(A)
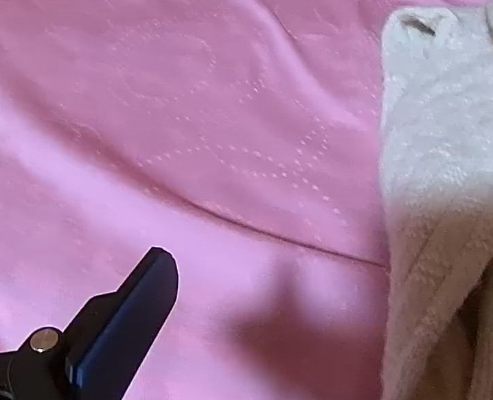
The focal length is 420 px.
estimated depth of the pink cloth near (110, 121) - 0.30 m
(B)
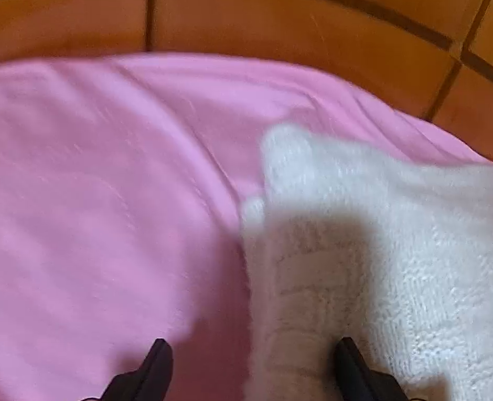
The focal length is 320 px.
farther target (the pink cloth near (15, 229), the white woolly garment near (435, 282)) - the pink cloth
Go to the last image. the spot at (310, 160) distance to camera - 0.18 m
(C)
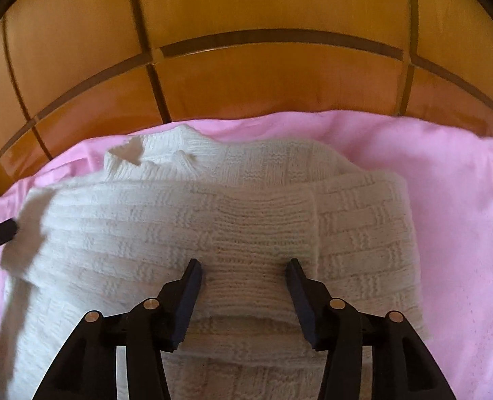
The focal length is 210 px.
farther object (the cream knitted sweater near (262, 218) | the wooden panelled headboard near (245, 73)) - the wooden panelled headboard
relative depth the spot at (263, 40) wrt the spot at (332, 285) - 0.11 m
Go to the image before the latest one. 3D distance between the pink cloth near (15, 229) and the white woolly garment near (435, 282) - 0.24 m
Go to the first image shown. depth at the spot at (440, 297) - 0.18 m
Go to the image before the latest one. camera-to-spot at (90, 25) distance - 0.34 m
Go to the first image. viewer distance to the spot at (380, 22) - 0.37 m
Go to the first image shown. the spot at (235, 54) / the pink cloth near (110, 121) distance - 0.12 m
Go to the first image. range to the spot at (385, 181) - 0.24 m
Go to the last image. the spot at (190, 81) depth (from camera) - 0.26 m
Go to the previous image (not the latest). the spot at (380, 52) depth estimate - 0.34 m
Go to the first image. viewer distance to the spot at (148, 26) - 0.39 m
